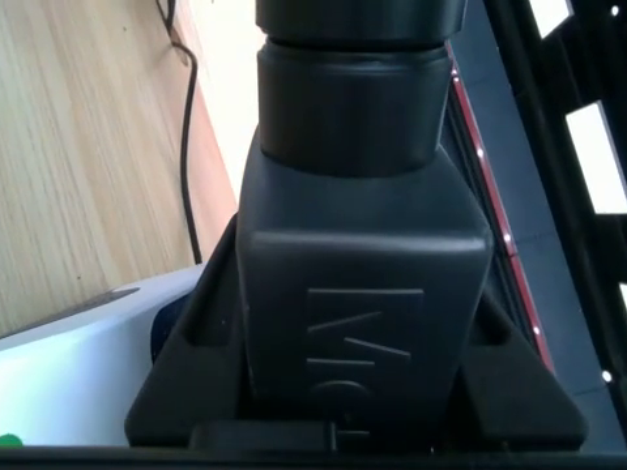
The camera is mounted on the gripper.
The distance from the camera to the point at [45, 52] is 0.180 m.
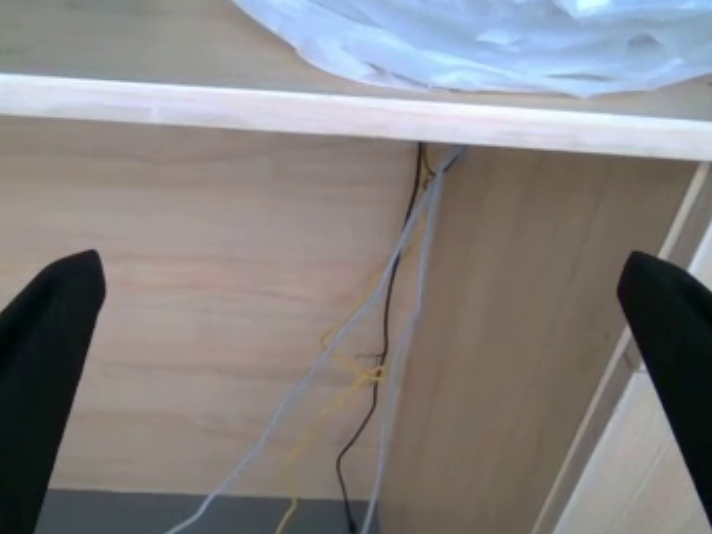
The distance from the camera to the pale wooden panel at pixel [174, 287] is 0.923 m.
